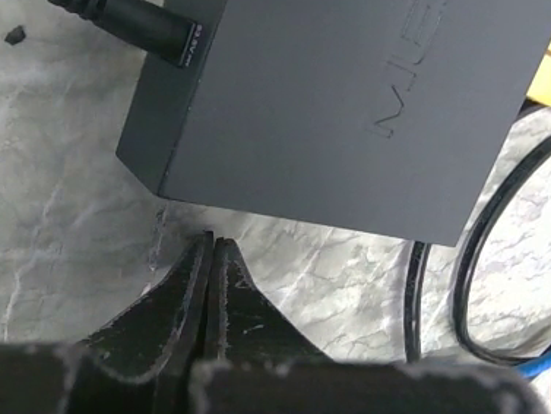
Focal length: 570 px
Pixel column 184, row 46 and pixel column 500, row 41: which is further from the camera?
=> Pixel column 500, row 41.
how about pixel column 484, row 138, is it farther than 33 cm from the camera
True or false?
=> False.
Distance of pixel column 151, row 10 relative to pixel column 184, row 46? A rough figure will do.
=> Approx. 1 cm.
